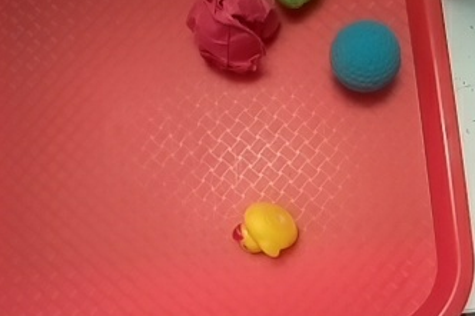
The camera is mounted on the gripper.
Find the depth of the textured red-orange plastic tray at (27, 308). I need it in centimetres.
It's roughly 29.6 cm from the lens.
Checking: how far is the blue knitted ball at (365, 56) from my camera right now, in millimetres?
Around 268 mm.
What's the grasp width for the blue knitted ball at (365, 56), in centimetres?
It's about 4.0 cm across.
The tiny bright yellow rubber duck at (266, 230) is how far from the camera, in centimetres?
Around 27.5 cm.
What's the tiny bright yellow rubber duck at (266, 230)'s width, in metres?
Looks like 0.033 m.
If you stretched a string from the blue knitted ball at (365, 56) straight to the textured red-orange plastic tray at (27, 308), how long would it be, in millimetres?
The distance is about 260 mm.
